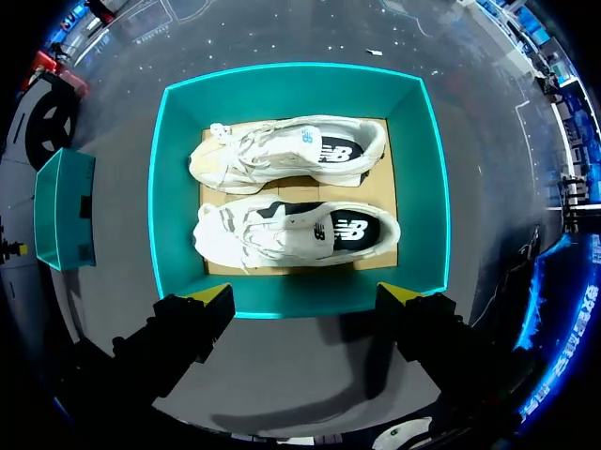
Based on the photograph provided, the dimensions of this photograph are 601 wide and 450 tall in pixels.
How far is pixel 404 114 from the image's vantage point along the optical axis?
269mm

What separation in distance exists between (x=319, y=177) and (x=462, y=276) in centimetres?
41.5

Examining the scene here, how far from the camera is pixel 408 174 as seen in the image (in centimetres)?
29.0

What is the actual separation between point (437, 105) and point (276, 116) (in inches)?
15.24

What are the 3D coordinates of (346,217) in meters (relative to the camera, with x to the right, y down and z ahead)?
(0.060, 0.003, 0.284)

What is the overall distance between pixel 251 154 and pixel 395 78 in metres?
0.228

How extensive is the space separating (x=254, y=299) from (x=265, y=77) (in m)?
0.289

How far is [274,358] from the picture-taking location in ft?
1.077

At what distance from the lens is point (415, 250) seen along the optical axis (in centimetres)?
27.7

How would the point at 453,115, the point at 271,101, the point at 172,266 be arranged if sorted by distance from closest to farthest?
the point at 172,266
the point at 271,101
the point at 453,115

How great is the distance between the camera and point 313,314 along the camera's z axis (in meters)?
0.195

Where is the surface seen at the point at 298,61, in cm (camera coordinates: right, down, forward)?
(-1.5, -33.2, 33.4)

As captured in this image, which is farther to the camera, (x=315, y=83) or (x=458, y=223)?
(x=458, y=223)

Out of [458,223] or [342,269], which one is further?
[458,223]

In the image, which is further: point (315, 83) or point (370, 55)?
point (370, 55)

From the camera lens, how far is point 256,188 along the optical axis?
308 millimetres

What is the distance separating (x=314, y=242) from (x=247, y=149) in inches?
5.53

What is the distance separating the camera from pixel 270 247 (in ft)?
0.785

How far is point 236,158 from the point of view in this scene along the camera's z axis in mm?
234

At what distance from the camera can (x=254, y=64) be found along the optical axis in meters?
0.329

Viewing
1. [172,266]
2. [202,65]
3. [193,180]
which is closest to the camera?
[172,266]

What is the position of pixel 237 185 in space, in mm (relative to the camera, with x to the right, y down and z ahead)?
(-101, -46, 284)

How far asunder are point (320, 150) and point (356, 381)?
1.615 ft
